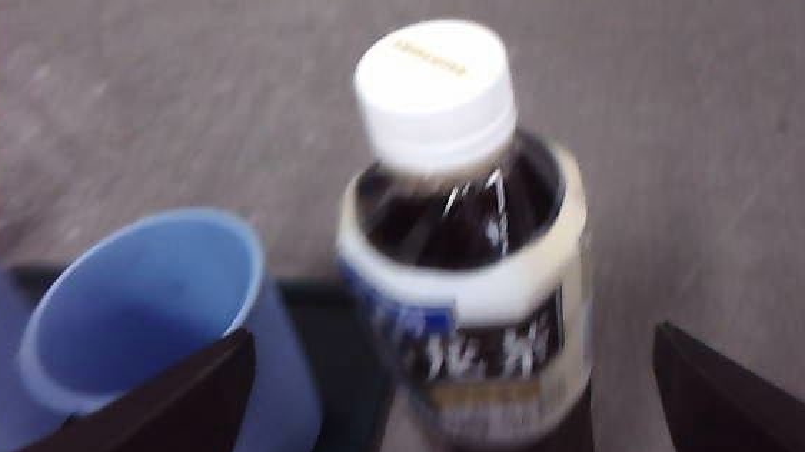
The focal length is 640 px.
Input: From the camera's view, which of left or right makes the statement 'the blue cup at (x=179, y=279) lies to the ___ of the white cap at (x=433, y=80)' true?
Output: Left.
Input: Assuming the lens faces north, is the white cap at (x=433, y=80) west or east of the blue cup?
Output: East.
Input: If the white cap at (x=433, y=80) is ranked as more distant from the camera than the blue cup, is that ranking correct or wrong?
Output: Wrong.
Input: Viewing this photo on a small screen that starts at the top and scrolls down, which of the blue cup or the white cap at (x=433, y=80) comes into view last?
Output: The blue cup.
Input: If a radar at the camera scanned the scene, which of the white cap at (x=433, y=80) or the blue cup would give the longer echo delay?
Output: The blue cup.
